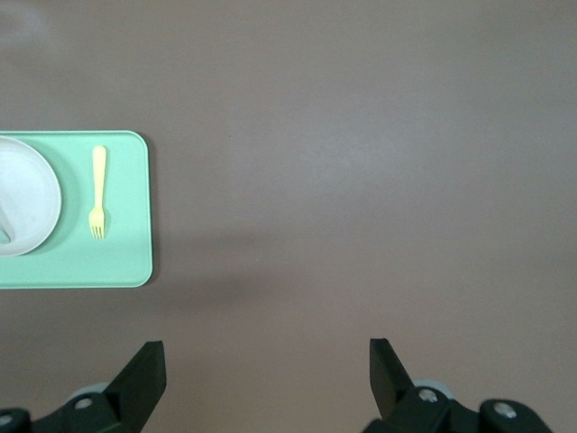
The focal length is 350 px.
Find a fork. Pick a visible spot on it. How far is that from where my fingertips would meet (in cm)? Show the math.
Where the fingertips would meet: at (267, 345), depth ≈ 16.4 cm
Fork: at (96, 193), depth ≈ 58.9 cm
Ahead = object depth − fingertip depth = 58.9 − 16.4 = 42.5 cm
Right of the fingertips ≈ -31.9 cm
Down from the fingertips ≈ -10.1 cm
Straight-line distance = √(ahead² + right² + down²) = √(42.5² + (-31.9)² + (-10.1)²) = 54.1 cm
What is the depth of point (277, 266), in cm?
60.8
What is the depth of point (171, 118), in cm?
58.5
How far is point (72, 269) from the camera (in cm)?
60.0
